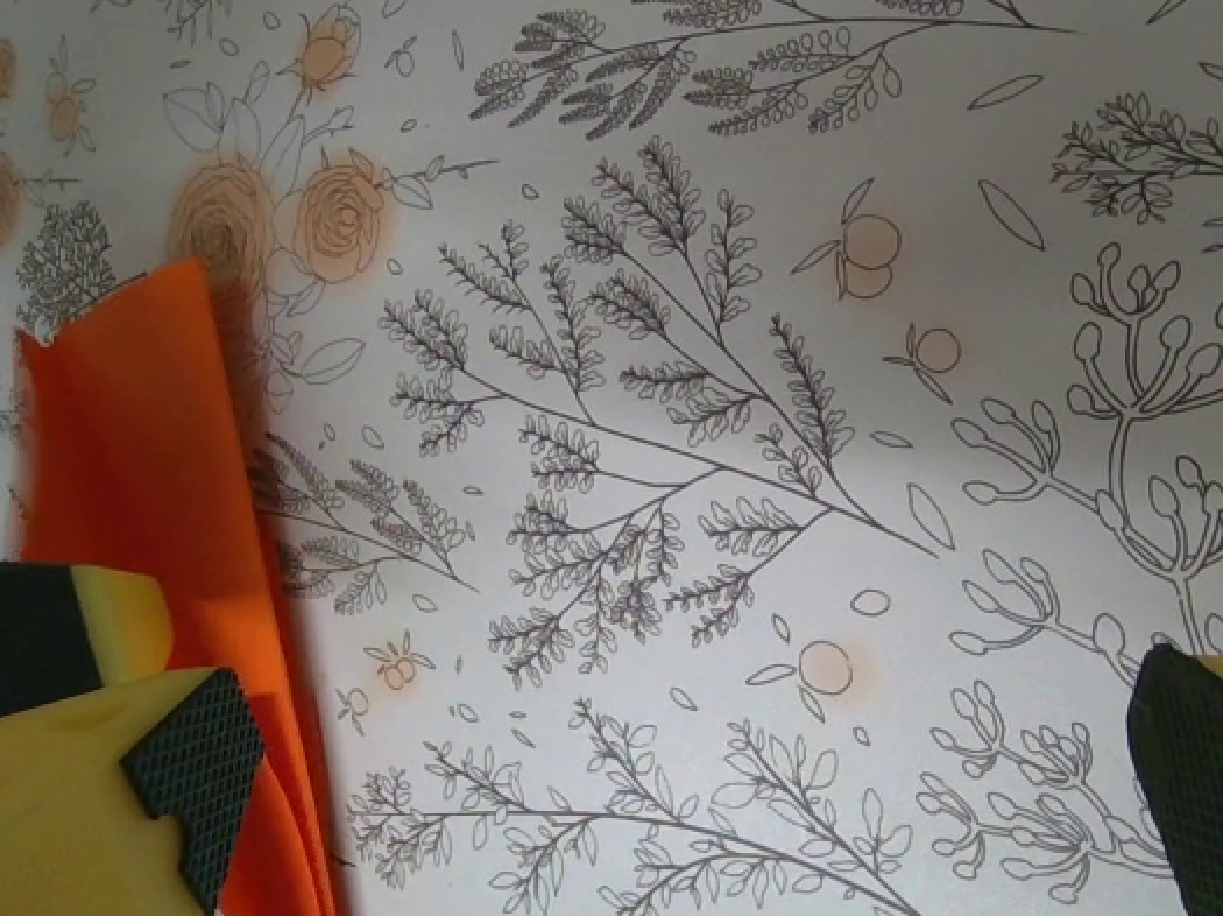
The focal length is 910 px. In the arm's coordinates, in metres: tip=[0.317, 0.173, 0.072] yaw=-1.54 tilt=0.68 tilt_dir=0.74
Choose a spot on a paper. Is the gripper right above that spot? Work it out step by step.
Paper: at (154, 476)
Going straight down, the gripper lands at: (869, 596)
Gap right in the image ≈ -0.175 m
Gap up in the image ≈ 0.017 m
Image right, in the arm's axes = (cos(yaw), sin(yaw)) = (cos(-1.54), sin(-1.54)) = (0.031, -1.000)
Image up, in the arm's axes = (-sin(yaw), cos(yaw)) = (1.000, 0.031)
Move = gap right × image right + gap up × image up = -0.175 × (0.031, -1.000) + 0.017 × (1.000, 0.031) = (0.012, 0.176) m
Target = tip + move = (0.317, 0.173) + (0.012, 0.176) = (0.329, 0.349) m
Distance to move = √(0.012² + 0.176²) = 0.176 m
Lined up (within 0.02 m)? 0.176 ≥ 0.02, so no
